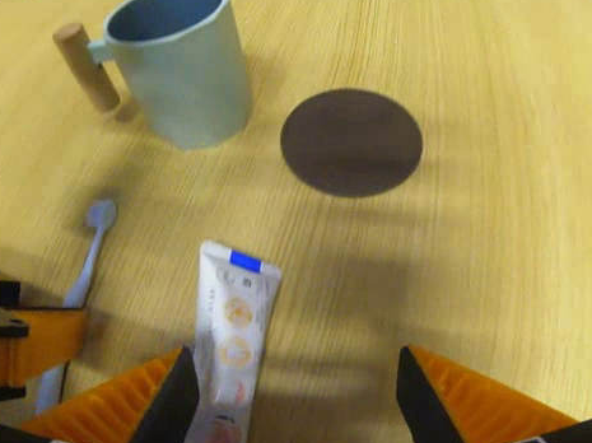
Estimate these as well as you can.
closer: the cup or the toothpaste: toothpaste
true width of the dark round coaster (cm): 9.3
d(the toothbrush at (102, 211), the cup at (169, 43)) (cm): 13.5
